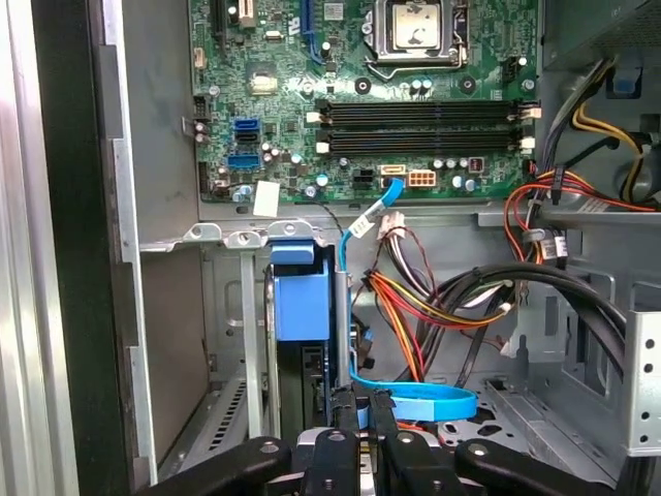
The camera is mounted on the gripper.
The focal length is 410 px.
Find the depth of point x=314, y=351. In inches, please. ~6.8 in.
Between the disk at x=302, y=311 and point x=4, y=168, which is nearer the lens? The disk at x=302, y=311.
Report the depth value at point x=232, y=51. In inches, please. ~11.4 in.
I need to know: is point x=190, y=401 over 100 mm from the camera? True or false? True.
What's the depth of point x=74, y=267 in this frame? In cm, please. ~14.5 cm.
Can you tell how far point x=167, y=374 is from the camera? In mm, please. ~230 mm.
